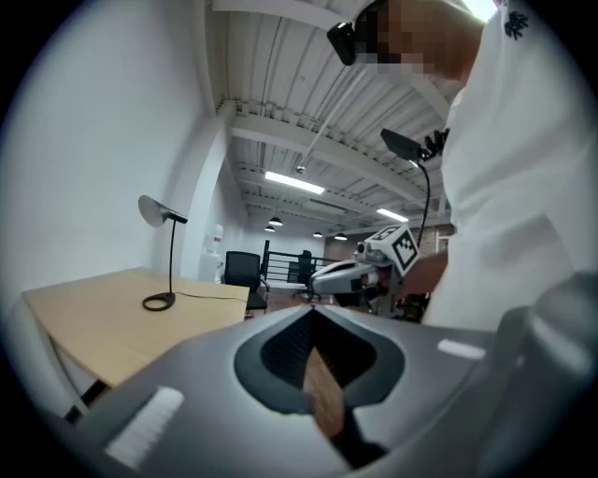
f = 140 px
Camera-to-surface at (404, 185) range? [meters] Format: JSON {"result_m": 2.49}
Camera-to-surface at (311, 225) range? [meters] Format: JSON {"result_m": 5.13}
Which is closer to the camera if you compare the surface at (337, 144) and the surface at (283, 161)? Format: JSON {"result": "surface at (337, 144)"}
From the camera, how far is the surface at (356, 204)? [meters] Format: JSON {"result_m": 4.44}
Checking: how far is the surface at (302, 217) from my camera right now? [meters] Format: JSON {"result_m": 5.04}
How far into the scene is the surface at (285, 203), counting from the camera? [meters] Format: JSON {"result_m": 4.76}
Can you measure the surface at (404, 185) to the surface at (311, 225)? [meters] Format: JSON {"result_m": 3.25}
